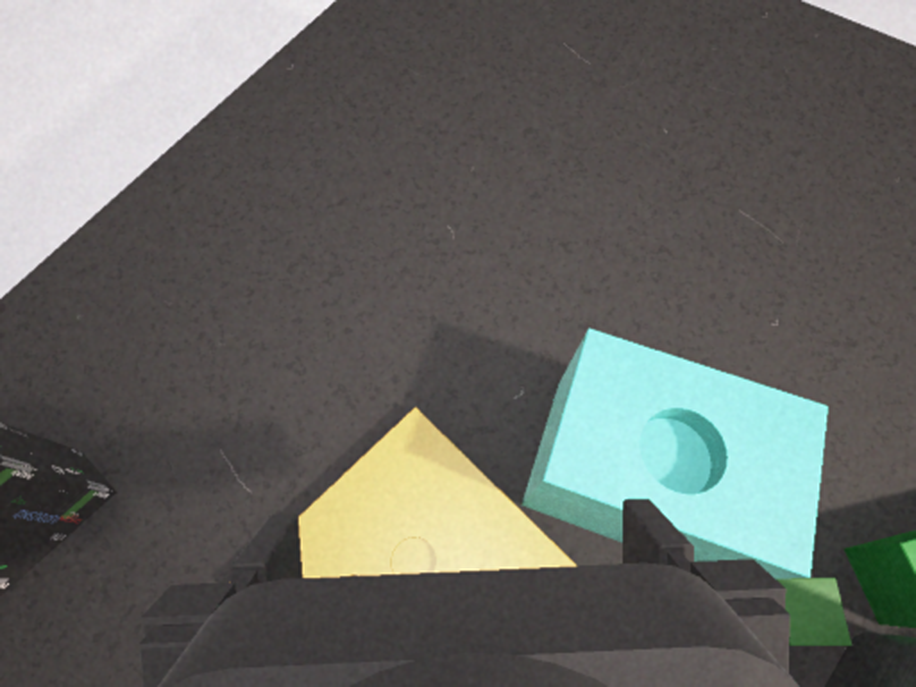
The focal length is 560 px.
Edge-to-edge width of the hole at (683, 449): 3.5 centimeters
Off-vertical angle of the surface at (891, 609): 0 deg
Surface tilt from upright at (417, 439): 90 deg
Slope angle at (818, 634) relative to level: 0 deg
